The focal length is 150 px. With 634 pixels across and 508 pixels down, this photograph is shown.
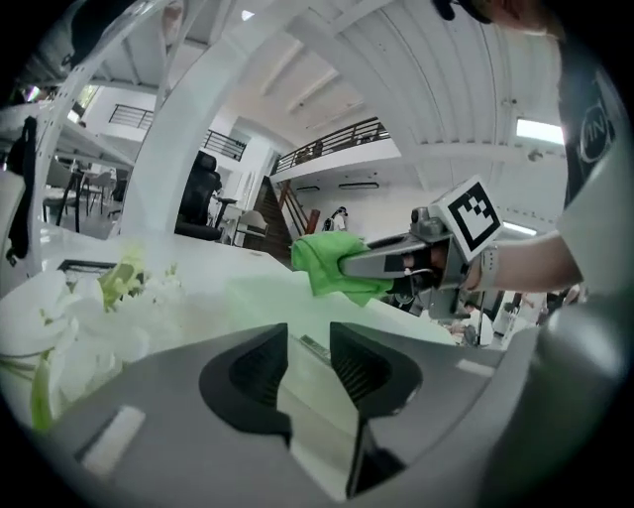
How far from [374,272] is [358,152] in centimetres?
348.7

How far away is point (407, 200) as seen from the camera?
120.46 inches

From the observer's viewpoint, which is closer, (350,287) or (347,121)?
(350,287)

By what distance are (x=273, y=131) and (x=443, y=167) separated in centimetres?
550.9

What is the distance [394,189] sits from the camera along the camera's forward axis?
3.282 metres

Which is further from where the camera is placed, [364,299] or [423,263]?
[364,299]

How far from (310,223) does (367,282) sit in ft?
11.342

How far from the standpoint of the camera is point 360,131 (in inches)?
121.59

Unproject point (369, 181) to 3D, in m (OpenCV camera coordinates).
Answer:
(1.517, -1.910, 3.719)

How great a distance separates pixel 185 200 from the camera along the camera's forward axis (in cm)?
106.4

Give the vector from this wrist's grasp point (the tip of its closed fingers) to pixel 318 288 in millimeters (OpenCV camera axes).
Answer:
(-1, -4, 84)

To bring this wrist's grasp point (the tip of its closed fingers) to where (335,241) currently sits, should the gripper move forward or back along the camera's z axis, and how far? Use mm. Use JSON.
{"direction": "forward", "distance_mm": 70}

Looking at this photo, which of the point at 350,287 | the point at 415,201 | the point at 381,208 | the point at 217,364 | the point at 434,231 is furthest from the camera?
the point at 381,208

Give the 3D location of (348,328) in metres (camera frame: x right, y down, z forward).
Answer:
(0.022, 0.049, 0.086)

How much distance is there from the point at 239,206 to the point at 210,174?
155.5cm

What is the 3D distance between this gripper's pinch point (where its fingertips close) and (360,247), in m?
0.106

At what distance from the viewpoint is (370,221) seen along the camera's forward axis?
3711mm

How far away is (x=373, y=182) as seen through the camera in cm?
363.8

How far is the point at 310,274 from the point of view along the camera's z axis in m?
0.189

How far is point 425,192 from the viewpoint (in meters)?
2.759

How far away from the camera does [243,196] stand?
271.0 centimetres

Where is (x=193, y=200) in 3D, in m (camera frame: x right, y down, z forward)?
(-1.102, -0.461, 1.119)

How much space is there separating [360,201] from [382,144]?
1766 millimetres

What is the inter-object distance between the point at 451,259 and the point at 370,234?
12.606 ft

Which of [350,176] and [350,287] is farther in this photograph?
[350,176]

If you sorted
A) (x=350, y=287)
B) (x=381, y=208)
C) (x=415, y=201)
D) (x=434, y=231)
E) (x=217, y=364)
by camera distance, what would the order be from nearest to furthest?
(x=217, y=364), (x=434, y=231), (x=350, y=287), (x=415, y=201), (x=381, y=208)

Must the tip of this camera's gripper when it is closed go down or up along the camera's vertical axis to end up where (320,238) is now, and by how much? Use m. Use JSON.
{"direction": "up", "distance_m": 0.069}
